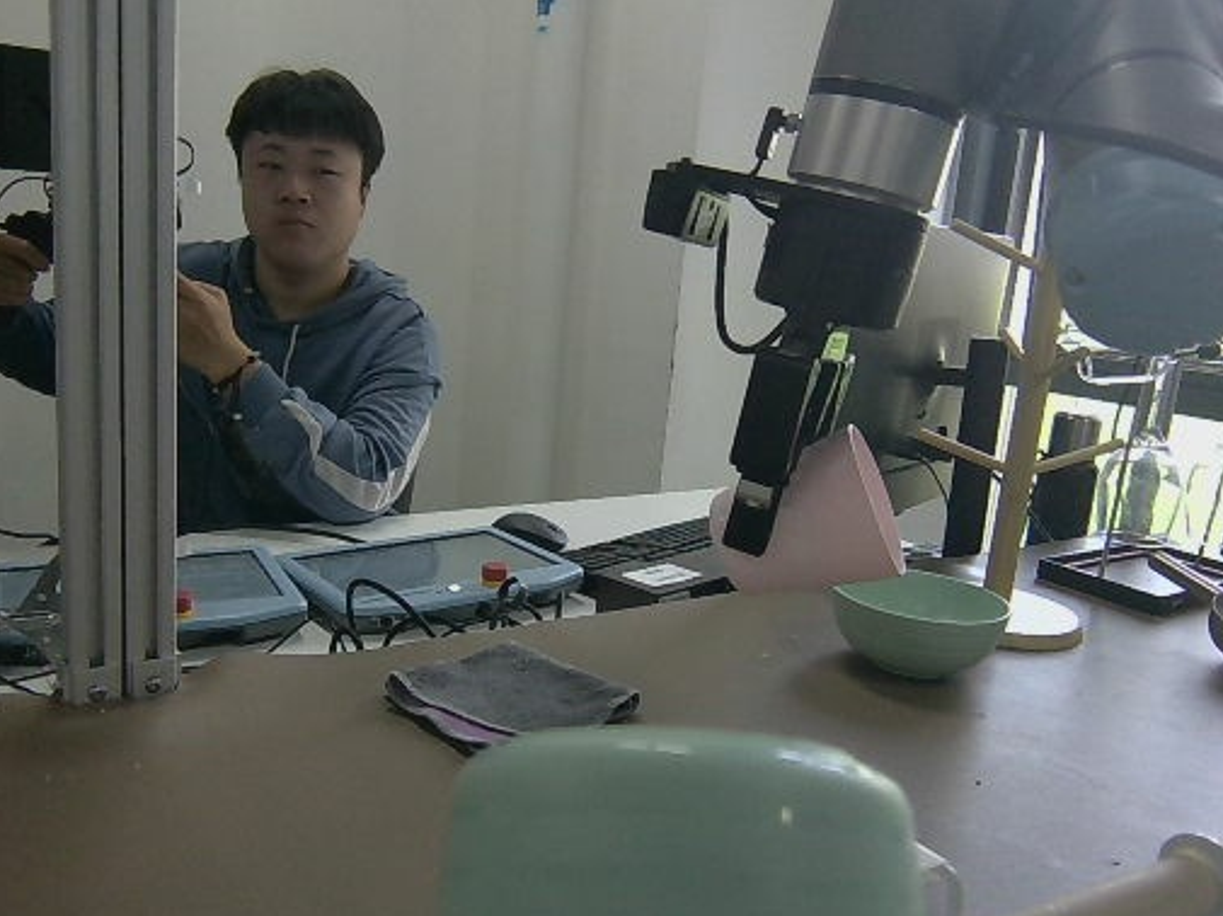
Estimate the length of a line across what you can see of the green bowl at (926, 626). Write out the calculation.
True size ≈ 12.0 cm
Opposite edges: (833, 607), (999, 640)
Size in the image = √((999 - 833)² + (640 - 607)²) = 169 px
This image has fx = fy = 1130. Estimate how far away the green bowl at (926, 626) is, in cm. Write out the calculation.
Distance = focal length · true size / size in the image = 1130 · 12.0 / 169 = 80.2 cm
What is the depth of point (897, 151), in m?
0.506
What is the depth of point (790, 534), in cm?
55.4
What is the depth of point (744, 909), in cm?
8.5
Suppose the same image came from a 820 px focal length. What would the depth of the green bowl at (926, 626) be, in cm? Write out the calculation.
Distance = focal length · true size / size in the image = 820 · 12.0 / 169 = 58.2 cm
